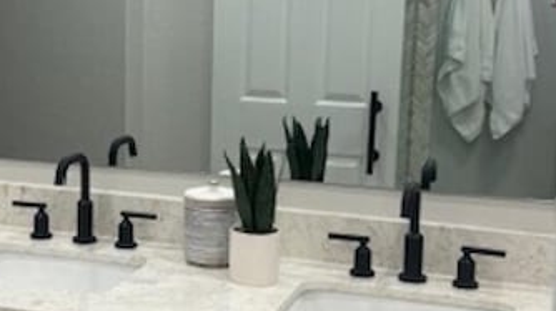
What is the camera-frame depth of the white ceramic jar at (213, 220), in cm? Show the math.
Edge pixels: (211, 181), (211, 269)
True size parallel to the image plane ≈ 19.0 cm
Size in pixels = 269 - 181 = 88 px
Focal length ≈ 990 px
Distance from the camera = focal length * true size / size in pixels = 990 * 19.0 / 88 = 213.8 cm
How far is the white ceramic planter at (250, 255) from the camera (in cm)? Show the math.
Edge pixels: (253, 233), (253, 287)
True size parallel to the image plane ≈ 11.0 cm
Size in pixels = 287 - 233 = 54 px
Distance from the camera = focal length * true size / size in pixels = 990 * 11.0 / 54 = 201.7 cm
